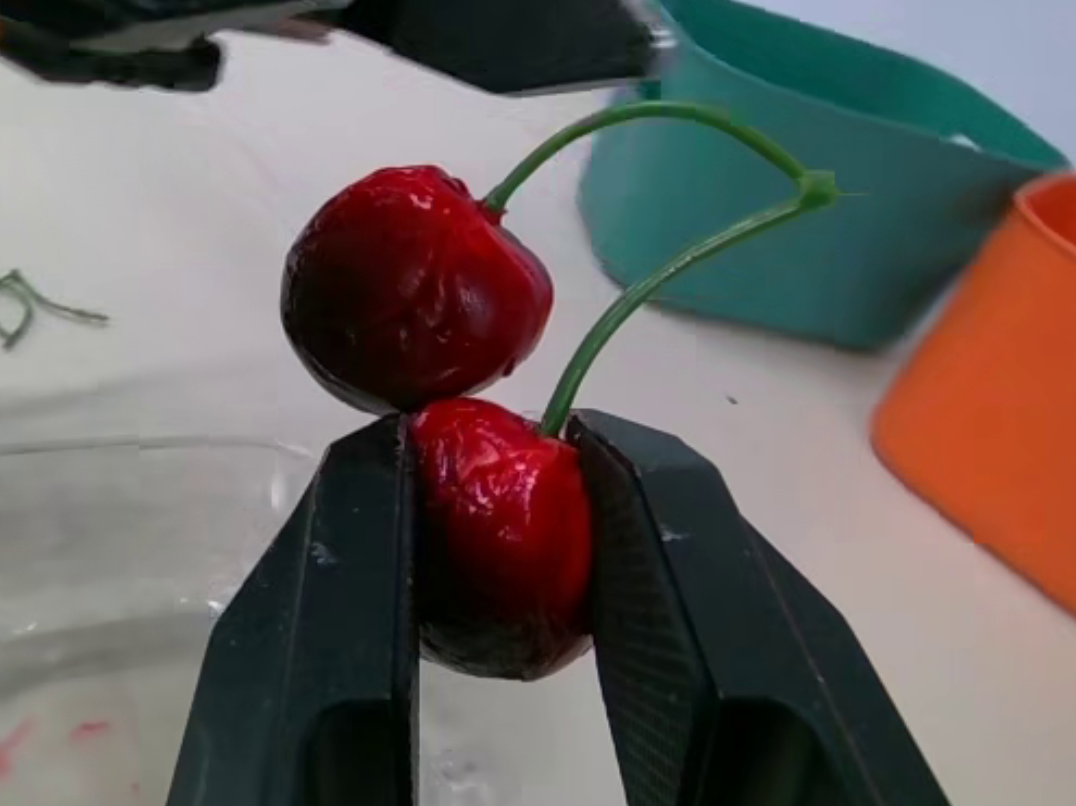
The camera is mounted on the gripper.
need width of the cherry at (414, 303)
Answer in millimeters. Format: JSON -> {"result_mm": 27}
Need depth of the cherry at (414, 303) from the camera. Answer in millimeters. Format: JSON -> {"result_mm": 91}
